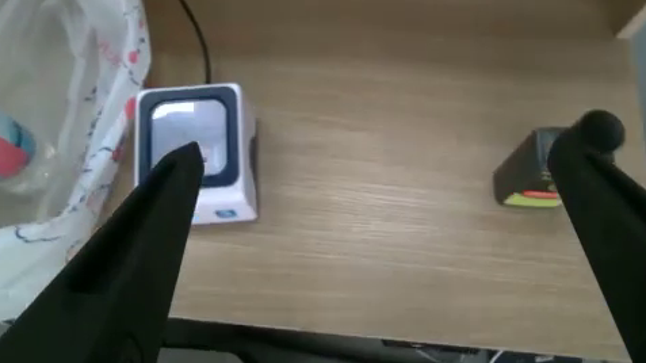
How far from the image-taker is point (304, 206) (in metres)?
0.419

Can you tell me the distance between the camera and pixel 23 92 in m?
0.457

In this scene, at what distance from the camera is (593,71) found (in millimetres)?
459

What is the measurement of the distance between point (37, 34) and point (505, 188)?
493 millimetres

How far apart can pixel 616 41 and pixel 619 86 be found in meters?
0.056

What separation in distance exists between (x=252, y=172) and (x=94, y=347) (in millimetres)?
346

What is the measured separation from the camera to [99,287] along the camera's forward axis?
0.082 metres

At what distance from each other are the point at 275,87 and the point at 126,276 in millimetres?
401

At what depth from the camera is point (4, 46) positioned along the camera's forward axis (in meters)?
0.452

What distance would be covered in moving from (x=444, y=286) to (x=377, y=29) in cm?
28.1

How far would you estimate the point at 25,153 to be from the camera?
15.46 inches

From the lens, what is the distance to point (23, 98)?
45.6 centimetres

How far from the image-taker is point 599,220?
0.307ft

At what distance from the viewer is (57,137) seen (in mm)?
450

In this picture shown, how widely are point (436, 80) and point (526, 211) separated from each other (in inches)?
6.30

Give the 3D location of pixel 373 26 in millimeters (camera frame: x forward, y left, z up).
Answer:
(487, -56, 171)

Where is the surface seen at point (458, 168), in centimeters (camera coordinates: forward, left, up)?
(42.7, -13.2, 1.3)

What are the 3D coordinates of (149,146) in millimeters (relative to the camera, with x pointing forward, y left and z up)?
(380, 145, 29)
